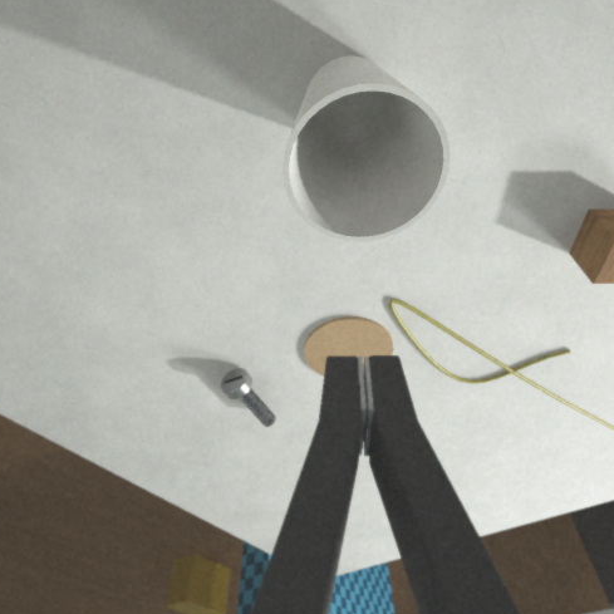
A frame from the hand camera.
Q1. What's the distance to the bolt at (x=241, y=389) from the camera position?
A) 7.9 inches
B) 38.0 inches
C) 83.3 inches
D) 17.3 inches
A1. D

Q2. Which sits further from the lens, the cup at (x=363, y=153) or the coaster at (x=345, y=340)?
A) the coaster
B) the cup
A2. A

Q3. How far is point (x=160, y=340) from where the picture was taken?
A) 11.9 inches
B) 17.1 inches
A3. B

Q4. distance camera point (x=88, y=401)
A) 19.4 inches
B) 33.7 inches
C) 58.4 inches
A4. A

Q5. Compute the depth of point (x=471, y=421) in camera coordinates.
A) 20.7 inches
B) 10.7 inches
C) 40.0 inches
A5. A

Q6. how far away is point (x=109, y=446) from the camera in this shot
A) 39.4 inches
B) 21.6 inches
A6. B

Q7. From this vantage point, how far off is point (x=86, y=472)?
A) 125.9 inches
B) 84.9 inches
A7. B

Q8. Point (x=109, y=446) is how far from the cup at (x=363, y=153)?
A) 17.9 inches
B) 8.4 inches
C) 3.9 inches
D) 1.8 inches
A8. A

